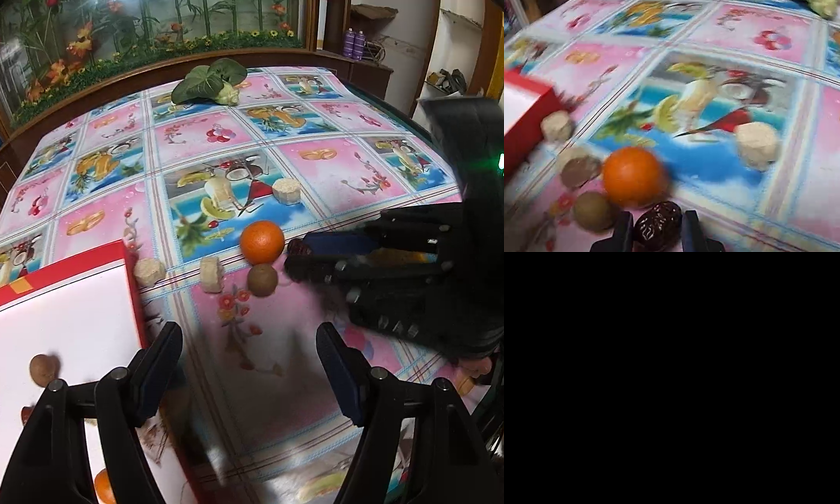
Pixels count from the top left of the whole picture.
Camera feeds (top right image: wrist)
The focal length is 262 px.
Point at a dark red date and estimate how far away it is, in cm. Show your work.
Pixel: (659, 227)
Opposite edges: (642, 246), (680, 208)
Size in the image = sqrt((680 - 642)^2 + (246 - 208)^2) = 54 px
True size ≈ 2.7 cm
Distance from the camera = focal length * true size / size in the image = 262 * 2.7 / 54 = 13.1 cm
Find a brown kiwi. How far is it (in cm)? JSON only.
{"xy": [596, 210], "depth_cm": 12.9}
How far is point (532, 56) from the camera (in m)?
0.32
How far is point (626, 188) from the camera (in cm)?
12.5
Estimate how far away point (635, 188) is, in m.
0.12
